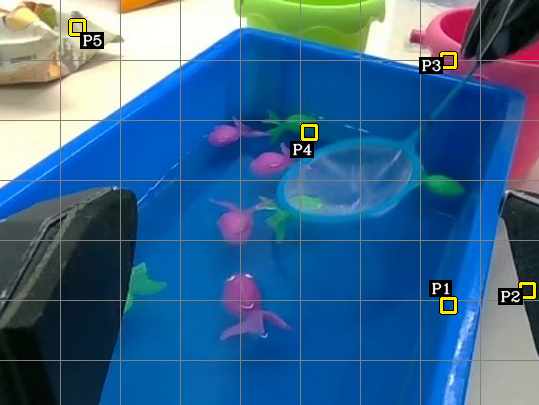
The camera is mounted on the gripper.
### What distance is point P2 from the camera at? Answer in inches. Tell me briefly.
About 3.5 in.

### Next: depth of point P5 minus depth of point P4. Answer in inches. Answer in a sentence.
It's 4.2 in farther away.

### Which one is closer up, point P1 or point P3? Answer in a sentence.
That's point P1.

